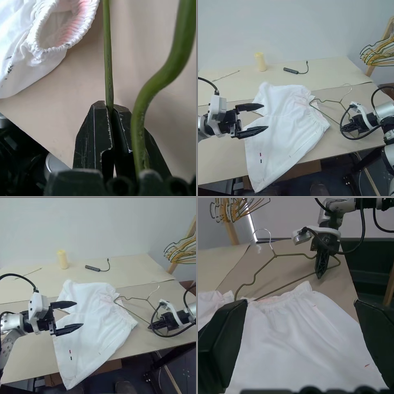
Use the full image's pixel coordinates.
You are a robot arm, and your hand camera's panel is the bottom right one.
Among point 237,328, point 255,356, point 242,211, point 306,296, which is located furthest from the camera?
point 242,211

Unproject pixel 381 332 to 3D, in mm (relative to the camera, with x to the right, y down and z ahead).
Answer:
(40, 17, 79)

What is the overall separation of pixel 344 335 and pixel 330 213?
28.9 cm

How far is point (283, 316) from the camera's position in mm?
341

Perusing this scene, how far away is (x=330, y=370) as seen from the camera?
0.807 ft

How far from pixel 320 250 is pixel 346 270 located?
0.326 ft

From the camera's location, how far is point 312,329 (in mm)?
307

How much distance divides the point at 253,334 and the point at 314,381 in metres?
0.14

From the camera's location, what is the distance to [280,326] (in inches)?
12.62

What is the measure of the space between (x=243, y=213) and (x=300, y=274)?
0.42m

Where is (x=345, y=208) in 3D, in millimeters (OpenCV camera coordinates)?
(109, -198, 371)

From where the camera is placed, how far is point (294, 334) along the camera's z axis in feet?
0.99

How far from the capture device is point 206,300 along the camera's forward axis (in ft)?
1.35

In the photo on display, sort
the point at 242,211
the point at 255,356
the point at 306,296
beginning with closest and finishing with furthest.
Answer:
the point at 255,356, the point at 306,296, the point at 242,211

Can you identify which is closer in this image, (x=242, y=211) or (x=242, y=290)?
(x=242, y=290)

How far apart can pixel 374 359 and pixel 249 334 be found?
263 millimetres

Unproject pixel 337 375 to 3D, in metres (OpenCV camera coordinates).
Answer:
(0.060, 0.116, 0.239)

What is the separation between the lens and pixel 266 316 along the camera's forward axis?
1.131 feet

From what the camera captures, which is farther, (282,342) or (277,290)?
(277,290)

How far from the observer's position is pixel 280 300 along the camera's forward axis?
38.4 cm

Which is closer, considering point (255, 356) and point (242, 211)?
point (255, 356)

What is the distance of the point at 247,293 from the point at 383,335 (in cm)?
40.5

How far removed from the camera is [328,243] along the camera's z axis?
403 millimetres
